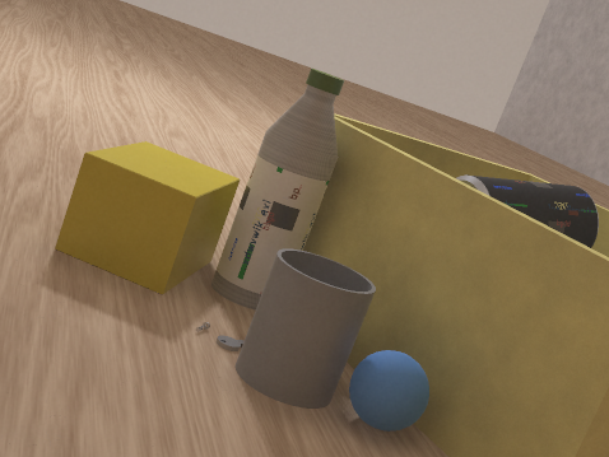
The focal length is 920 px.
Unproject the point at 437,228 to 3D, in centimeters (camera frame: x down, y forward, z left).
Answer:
(0.0, 68.3, -9.8)

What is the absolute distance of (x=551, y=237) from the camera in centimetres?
59.6

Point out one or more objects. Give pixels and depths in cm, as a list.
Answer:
- box (145,214): 72.4 cm
- ball (389,390): 60.6 cm
- mug (303,329): 60.6 cm
- bottle (282,191): 75.8 cm

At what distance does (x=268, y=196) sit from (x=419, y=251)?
14.2cm

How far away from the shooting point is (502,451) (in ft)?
1.957

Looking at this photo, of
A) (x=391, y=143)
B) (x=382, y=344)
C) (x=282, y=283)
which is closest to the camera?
(x=282, y=283)

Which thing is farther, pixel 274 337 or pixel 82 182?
pixel 82 182

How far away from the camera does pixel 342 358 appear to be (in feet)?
2.051

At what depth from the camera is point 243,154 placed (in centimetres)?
153.8

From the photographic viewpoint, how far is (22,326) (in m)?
0.581

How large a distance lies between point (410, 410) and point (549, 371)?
94mm

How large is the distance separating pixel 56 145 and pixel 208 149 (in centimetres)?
38.8

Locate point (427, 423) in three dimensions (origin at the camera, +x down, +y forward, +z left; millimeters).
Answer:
(139, 655, -87)

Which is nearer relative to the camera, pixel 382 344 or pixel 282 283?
pixel 282 283

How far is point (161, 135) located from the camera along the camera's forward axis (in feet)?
4.687

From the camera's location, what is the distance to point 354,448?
1.934ft

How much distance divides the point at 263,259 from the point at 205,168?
12.0 cm

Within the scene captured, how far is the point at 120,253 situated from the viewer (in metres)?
0.733
